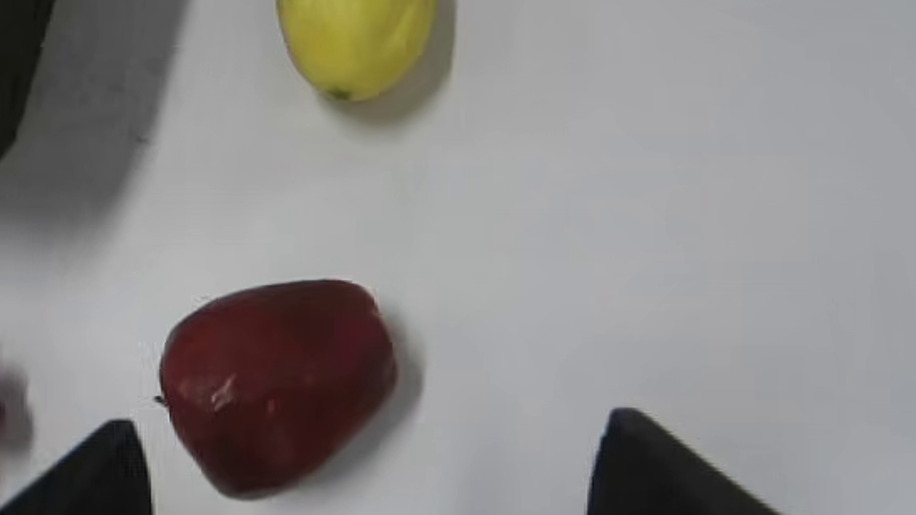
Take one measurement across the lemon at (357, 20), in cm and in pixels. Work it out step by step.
Physical size ≈ 5.8 cm
Edges: (279, 20), (435, 20)
Apparent size = 435 - 279 = 156 px
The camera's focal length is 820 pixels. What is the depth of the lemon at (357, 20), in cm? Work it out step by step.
Distance = focal length * physical size / apparent size = 820 * 5.8 / 156 = 30.5 cm
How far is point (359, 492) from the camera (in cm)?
32.1
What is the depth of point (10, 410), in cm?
33.6
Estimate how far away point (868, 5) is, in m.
0.33
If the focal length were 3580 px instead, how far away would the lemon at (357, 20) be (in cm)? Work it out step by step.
Distance = focal length * physical size / apparent size = 3580 * 5.8 / 156 = 133.1 cm
